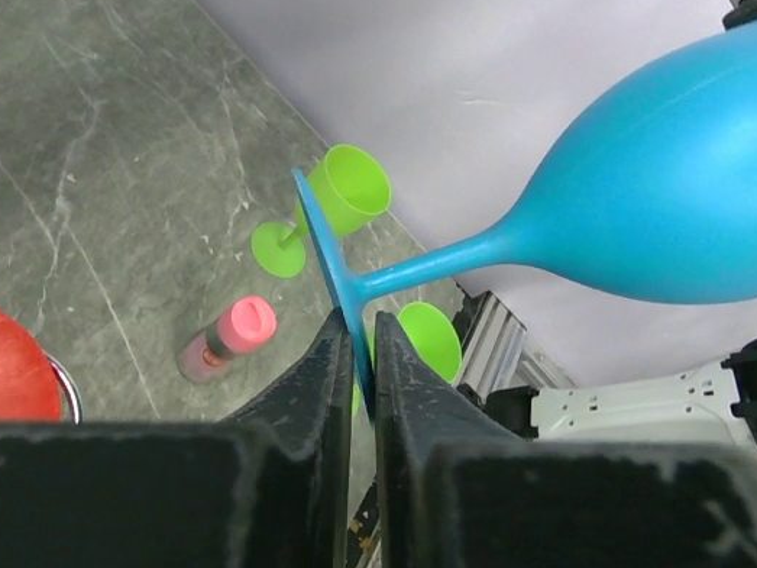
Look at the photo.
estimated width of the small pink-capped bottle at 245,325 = 3.5 cm
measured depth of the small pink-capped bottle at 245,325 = 46.6 cm
